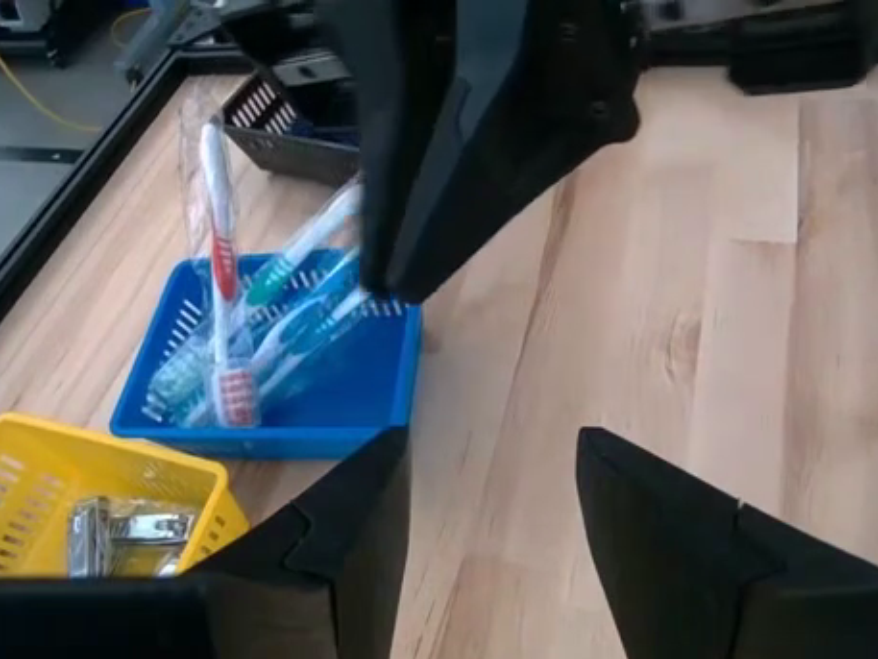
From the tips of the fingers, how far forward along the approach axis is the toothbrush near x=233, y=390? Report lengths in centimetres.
19.1 cm
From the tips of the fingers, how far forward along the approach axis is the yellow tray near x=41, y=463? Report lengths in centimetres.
20.7 cm
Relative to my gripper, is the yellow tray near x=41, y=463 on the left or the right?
left
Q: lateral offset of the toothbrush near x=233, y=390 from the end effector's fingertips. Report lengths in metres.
left 0.116 m
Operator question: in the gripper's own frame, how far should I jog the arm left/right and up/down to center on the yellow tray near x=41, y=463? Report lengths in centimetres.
left 23.6 cm / down 12.2 cm
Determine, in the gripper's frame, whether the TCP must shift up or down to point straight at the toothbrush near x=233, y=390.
down
